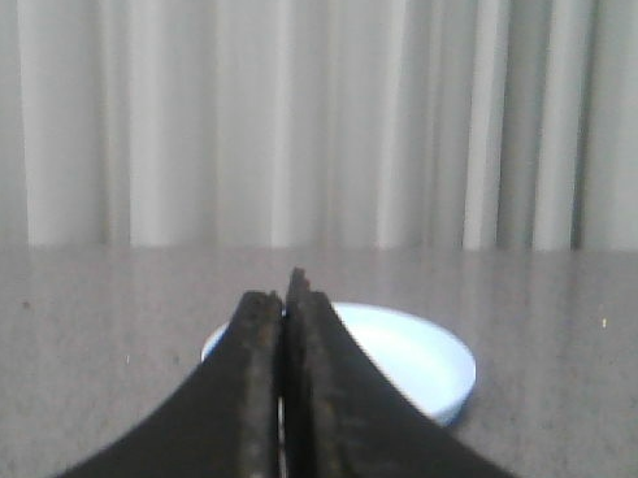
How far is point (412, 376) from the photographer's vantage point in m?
0.46

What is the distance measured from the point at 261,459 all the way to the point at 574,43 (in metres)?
0.80

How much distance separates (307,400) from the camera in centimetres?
9.1

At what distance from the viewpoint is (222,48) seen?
0.75 m

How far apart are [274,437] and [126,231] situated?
29.81 inches

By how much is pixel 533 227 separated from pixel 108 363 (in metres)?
0.56

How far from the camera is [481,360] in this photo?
49.2cm

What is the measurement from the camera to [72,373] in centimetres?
45.0

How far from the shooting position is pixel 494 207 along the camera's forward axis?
31.61 inches

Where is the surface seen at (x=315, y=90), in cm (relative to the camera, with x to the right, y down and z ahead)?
(-0.5, -17.9, 75.8)

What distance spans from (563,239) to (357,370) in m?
0.79

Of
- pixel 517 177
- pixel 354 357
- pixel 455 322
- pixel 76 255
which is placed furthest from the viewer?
pixel 517 177

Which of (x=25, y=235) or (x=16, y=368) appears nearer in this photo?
(x=16, y=368)

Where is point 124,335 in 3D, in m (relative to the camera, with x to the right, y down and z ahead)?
(-0.157, 0.078, 0.515)

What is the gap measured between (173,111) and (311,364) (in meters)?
0.70

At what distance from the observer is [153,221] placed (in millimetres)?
775

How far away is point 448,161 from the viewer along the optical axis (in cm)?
79.4

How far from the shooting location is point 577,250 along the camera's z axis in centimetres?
80.8

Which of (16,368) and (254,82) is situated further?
(254,82)

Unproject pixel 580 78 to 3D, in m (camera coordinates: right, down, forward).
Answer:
(0.313, -0.193, 0.774)

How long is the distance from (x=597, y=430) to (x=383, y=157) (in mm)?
444

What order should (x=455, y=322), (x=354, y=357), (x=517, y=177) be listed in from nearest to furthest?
(x=354, y=357)
(x=455, y=322)
(x=517, y=177)

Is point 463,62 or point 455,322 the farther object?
point 463,62
